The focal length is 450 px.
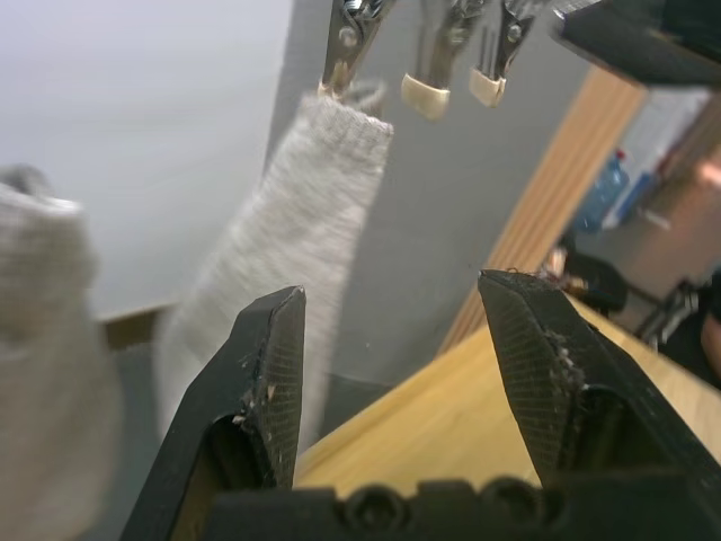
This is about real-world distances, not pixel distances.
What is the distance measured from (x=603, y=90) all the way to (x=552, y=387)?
364 mm

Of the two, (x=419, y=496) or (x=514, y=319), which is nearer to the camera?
(x=419, y=496)

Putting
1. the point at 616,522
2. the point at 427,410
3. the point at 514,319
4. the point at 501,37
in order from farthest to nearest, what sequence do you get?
the point at 427,410
the point at 501,37
the point at 514,319
the point at 616,522

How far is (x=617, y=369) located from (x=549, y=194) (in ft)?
1.25

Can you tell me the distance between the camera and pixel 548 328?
73mm

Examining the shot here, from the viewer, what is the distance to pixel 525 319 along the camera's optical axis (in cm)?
7.8

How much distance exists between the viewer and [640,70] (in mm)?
108

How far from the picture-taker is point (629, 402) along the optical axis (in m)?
0.06

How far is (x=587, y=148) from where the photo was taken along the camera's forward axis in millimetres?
374

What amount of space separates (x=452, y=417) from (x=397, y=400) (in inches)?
1.65

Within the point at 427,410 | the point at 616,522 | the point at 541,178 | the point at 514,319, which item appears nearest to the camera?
the point at 616,522

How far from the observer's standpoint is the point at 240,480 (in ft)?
0.22

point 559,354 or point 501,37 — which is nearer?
point 559,354

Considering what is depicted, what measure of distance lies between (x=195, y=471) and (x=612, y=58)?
0.12 m

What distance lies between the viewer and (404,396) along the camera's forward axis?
314 millimetres

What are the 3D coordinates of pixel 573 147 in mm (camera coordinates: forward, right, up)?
(384, 178, 105)

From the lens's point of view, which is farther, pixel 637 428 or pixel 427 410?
pixel 427 410

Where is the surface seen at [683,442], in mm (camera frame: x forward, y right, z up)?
(61, 43, -24)

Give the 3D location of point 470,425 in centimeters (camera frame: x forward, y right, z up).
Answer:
(31.2, 7.2, -11.0)

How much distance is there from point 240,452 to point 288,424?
1.7 centimetres

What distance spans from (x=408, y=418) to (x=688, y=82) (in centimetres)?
24.6

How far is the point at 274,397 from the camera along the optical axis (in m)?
0.07

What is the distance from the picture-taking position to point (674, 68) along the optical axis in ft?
0.35
